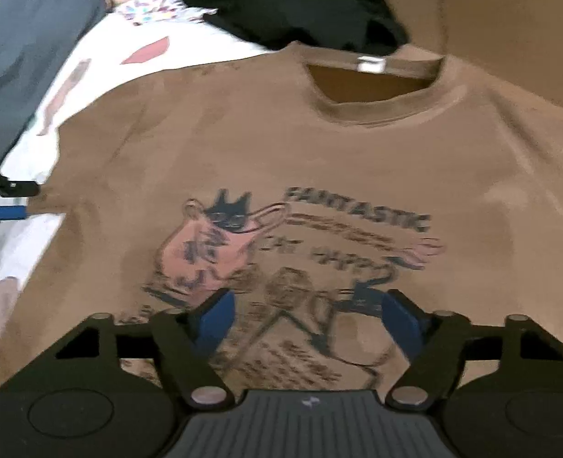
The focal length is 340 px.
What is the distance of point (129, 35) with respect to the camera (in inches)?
19.12

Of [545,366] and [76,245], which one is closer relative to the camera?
[545,366]

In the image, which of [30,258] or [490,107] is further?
[30,258]

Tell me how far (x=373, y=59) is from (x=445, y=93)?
10.6cm

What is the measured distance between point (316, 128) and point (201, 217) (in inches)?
5.35

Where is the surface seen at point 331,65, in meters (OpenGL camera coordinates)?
(0.056, 0.191, -0.365)

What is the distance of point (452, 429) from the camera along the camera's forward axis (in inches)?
1.75

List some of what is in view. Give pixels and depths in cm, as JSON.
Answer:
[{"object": "brown T-shirt", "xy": [362, 161], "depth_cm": 28.3}]

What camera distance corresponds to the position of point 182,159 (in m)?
0.34

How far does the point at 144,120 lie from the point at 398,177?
1.020 feet

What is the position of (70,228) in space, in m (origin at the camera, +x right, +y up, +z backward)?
(-0.241, -0.001, -0.337)

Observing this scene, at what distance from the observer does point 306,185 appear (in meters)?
0.28

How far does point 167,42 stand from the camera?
0.45 metres

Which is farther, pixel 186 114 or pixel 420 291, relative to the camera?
pixel 186 114

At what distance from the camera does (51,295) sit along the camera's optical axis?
0.971 ft

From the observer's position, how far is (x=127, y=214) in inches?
12.70

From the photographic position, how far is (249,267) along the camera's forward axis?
258 millimetres

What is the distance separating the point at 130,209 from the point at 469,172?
0.32 metres
